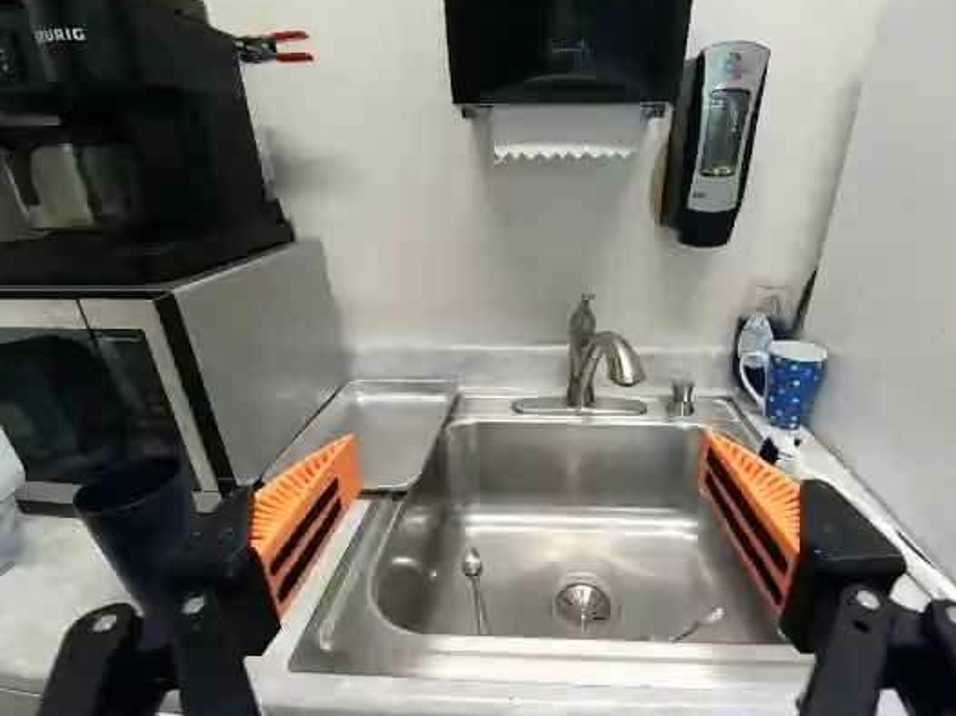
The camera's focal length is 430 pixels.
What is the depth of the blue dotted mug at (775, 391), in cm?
77.4
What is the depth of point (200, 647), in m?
0.095
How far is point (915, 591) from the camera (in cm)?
48.0
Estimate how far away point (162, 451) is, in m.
0.530
